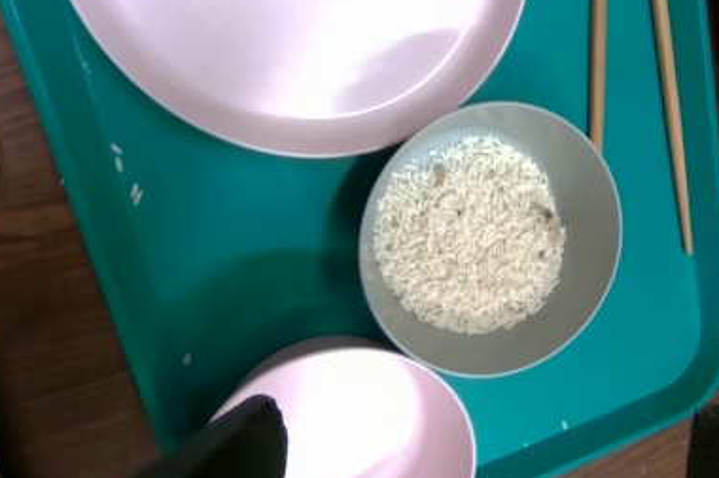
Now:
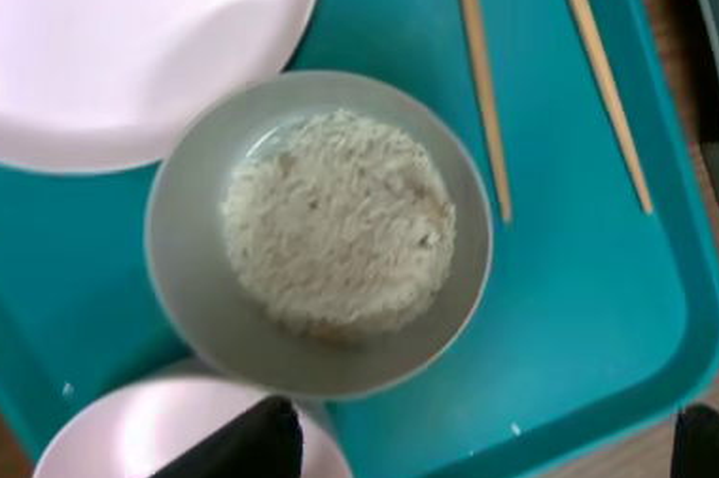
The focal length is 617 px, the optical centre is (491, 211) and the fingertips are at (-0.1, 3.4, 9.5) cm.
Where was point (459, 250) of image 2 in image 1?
[566, 264]
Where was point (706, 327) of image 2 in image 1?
[716, 348]
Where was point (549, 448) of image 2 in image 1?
[592, 443]
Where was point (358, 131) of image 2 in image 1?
[500, 155]
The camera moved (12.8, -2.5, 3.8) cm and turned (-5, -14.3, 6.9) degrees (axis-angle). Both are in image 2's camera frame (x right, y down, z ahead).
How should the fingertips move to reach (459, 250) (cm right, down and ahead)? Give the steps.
Match in image 1: (566, 264)
Lens distortion: small
Without the rotation = (566, 264) rotated by (5, 14.3, -6.9) degrees = (733, 192)
Disparity in x = 733 − 459 = 274 px
Pixels from centre = 733 − 491 = 242 px
Depth = (focal length × move right − pixels from centre × move ahead) ÷ disparity = (617 × 12.8 − 242 × 3.8) ÷ 274 = (7897.6 − 919.6) ÷ 274 = 6978 ÷ 274 = 25.5 cm
Right of the camera = (x − centre x) × depth ÷ focal length = (459 − 491) × 25.5 ÷ 617 = -1.3 cm
Down from the camera = (y − centre y) × depth ÷ focal length = (250 − 211) × 25.5 ÷ 617 = 1.6 cm
Offset = (right, down, depth) − fingertips = (-1.3, 1.6, 25.5) − (-0.1, 3.4, 9.5) = (-1.2, -1.8, 16.0) cm
Between the fingers? no
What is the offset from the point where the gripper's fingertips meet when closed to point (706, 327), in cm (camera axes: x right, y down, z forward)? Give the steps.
Match in image 1: (716, 348)
Lens distortion: small
Without the rotation = (716, 348) rotated by (5, 14.3, -6.9) degrees = (921, 266)
Disparity in x = 921 − 706 = 215 px
Pixels from centre = 921 − 491 = 430 px
Depth = (focal length × move right − pixels from centre × move ahead) ÷ disparity = (617 × 12.8 − 430 × 3.8) ÷ 215 = (7897.6 − 1634) ÷ 215 = 6263.6 ÷ 215 = 29.1 cm
Right of the camera = (x − centre x) × depth ÷ focal length = (706 − 491) × 29.1 ÷ 617 = 10.1 cm
Down from the camera = (y − centre y) × depth ÷ focal length = (327 − 211) × 29.1 ÷ 617 = 5.5 cm
Offset = (right, down, depth) − fingertips = (10.1, 5.5, 29.1) − (-0.1, 3.4, 9.5) = (10.2, 2.1, 19.6) cm
Between the fingers? no
